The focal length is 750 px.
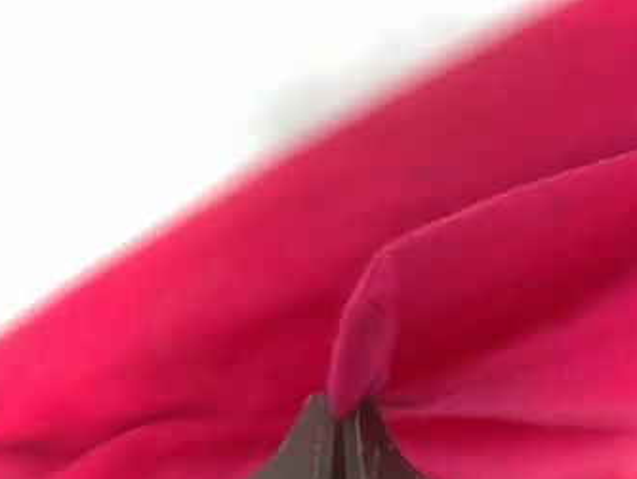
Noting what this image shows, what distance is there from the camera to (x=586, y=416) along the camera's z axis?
266 millimetres

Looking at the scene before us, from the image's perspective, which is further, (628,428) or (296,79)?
(296,79)

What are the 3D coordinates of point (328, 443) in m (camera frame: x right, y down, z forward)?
(0.002, 0.031, 0.111)

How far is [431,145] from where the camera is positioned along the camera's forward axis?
0.300 metres

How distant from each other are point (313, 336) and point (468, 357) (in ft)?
0.232

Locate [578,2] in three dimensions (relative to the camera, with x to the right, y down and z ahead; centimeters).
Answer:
(9.8, -8.8, 28.8)

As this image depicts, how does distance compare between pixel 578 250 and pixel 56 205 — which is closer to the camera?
pixel 578 250

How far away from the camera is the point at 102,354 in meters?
0.328

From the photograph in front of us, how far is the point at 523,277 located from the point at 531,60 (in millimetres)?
85

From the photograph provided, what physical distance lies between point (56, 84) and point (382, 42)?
0.476 ft

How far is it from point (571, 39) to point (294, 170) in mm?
118

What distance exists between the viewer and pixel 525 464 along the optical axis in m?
0.267

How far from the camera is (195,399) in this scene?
31.8 centimetres

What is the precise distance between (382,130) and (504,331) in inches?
3.75

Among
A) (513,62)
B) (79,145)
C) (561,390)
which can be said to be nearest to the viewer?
(561,390)

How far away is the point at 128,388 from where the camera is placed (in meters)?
0.324

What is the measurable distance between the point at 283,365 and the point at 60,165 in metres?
0.134

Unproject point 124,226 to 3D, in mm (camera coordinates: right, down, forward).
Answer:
(-85, -5, 332)

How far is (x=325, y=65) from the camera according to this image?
31.1 cm

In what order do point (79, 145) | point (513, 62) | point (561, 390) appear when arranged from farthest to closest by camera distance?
point (79, 145) > point (513, 62) > point (561, 390)

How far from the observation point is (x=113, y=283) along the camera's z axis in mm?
331

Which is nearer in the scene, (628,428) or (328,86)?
(628,428)

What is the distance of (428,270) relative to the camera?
0.889ft
